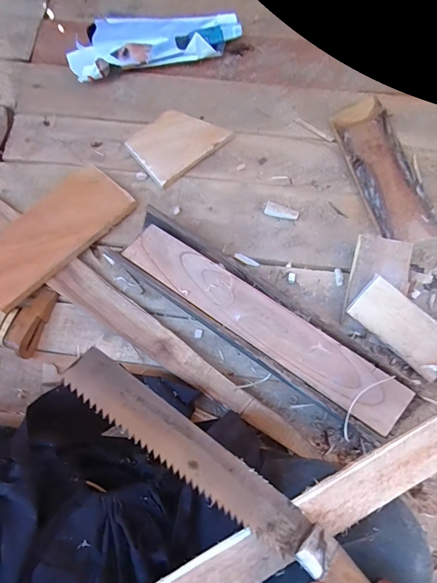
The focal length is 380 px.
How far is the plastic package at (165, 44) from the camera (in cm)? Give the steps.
Opposite edges: (65, 55), (240, 23)
Real size ≈ 28.2 cm
Size in the image = sqrt((240 - 65)^2 + (55 - 23)^2) = 178 px
Depth = focal length * real size / size in the image = 380 * 28.2 / 178 = 60.2 cm
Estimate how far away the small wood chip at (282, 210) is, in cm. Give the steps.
Opposite edges: (263, 206), (298, 219)
Real size ≈ 5.3 cm
Size in the image = sqrt((298 - 263)^2 + (219 - 206)^2) = 37 px
Depth = focal length * real size / size in the image = 380 * 5.3 / 37 = 54.4 cm
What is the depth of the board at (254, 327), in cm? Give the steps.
Opposite edges: (139, 234), (400, 415)
Real size ≈ 38.2 cm
Size in the image = sqrt((400 - 139)^2 + (415 - 234)^2) = 318 px
Depth = focal length * real size / size in the image = 380 * 38.2 / 318 = 45.6 cm
